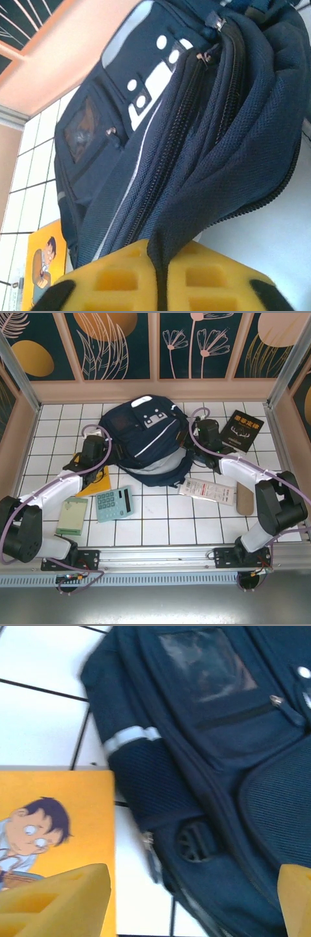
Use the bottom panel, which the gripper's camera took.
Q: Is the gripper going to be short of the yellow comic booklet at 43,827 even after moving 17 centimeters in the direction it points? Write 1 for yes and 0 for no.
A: 0
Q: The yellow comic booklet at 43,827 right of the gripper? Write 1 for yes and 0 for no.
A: 0
